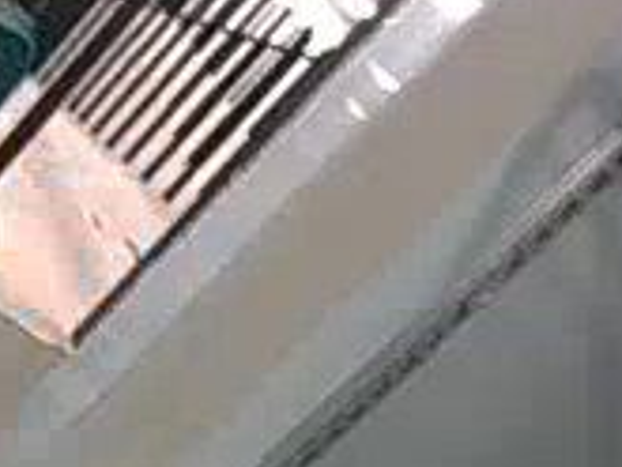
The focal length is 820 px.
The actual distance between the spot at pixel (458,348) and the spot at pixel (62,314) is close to 1015 millimetres.
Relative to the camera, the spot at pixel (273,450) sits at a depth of 333 millimetres.
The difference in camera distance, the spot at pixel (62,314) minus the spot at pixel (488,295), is 912 millimetres.
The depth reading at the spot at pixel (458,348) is 349 millimetres.
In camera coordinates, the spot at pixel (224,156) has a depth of 3299 millimetres.
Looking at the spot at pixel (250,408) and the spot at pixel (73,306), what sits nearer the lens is the spot at pixel (250,408).
